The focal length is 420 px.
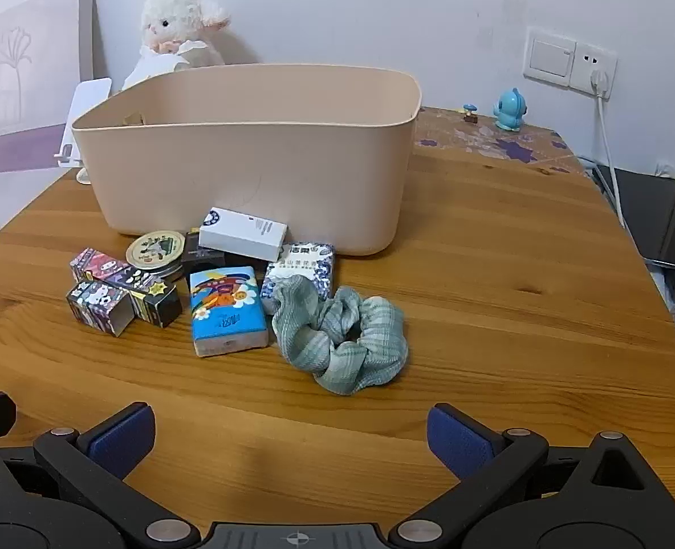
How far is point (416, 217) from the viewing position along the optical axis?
1.339 feet

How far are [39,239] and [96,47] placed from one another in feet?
1.80

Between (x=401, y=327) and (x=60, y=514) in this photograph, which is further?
(x=401, y=327)

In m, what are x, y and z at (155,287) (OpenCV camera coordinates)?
(-0.129, 0.008, 0.286)

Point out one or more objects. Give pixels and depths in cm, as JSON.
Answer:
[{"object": "white box", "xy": [242, 234], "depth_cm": 30.2}, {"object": "blue tissue pack", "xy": [229, 310], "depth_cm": 27.1}, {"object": "small blue figurine", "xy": [508, 109], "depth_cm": 61.2}, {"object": "beige bin", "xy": [243, 159], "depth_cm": 28.7}, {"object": "round tin", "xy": [155, 249], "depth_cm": 32.6}, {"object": "green scrunchie", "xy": [338, 333], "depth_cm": 25.6}]

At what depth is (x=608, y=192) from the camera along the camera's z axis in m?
0.59

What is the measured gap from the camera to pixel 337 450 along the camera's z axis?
22.0 centimetres

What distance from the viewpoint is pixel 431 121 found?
0.64 meters

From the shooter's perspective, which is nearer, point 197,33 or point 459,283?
point 459,283

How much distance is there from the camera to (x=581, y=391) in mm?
251

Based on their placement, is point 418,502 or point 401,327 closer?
point 418,502

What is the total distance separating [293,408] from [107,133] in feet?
0.81

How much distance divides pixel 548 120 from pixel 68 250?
759 mm

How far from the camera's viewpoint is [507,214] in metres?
0.42

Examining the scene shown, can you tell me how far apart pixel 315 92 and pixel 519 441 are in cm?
43.4

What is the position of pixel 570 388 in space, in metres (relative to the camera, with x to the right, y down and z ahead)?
(0.161, 0.074, 0.252)

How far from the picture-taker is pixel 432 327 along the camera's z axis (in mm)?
295

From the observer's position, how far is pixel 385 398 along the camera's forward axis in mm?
248
